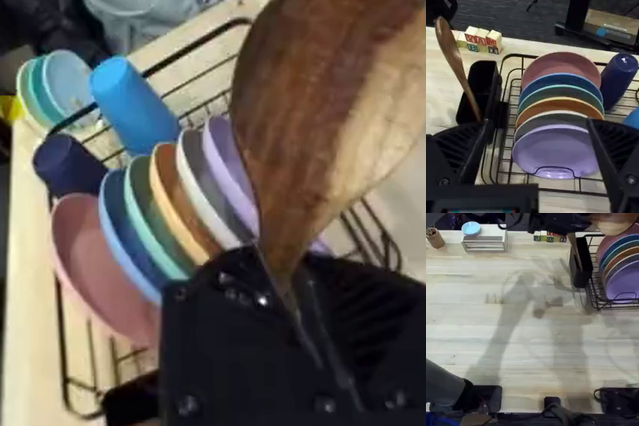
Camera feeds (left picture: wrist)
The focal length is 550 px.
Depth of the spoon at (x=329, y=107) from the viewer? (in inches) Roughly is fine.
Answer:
7 in
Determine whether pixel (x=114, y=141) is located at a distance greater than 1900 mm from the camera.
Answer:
no
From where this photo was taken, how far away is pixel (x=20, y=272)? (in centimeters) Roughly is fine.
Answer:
72 cm
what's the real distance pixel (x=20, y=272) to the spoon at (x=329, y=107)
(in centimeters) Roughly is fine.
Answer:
63 cm
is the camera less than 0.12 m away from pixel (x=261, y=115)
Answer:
no
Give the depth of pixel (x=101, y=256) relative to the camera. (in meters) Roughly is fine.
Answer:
0.56 m
